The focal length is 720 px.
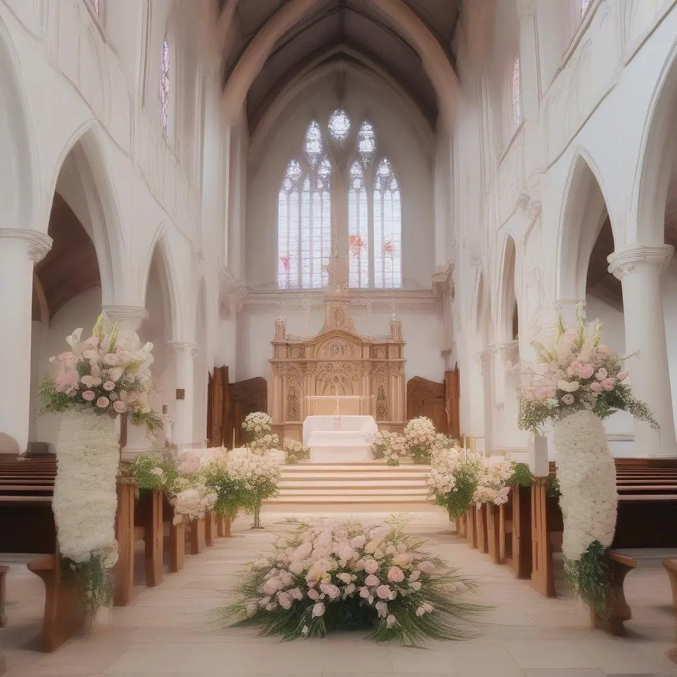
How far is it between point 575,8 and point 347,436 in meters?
8.63

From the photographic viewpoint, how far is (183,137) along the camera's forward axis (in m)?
15.1

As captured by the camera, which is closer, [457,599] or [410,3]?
[457,599]

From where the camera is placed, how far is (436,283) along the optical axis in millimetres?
21984

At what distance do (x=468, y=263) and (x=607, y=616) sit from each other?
14326 mm

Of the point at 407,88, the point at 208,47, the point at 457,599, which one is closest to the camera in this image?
the point at 457,599

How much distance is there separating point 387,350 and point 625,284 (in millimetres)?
11209

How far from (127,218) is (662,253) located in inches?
295

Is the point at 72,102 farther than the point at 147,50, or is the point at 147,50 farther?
the point at 147,50

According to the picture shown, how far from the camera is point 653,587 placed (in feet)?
18.3

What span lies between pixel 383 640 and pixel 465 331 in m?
14.4

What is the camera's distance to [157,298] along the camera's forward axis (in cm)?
1759

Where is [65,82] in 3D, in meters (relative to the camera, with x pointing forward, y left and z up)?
(8.50, 3.23, 3.03)

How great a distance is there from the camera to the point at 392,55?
893 inches

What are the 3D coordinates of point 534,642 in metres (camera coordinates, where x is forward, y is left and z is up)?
(4.12, -1.12, -1.74)

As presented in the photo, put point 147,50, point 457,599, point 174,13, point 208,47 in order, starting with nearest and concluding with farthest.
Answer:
point 457,599, point 147,50, point 174,13, point 208,47

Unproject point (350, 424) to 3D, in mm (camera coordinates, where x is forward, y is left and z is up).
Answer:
(15484, -249, -1858)

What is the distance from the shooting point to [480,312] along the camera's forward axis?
1736 cm

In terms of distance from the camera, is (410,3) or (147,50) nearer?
(147,50)

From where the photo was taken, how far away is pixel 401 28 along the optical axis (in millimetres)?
19109

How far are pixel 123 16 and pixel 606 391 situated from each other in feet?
31.8

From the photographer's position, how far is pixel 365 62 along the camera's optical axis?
910 inches

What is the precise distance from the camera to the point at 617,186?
8.73 meters
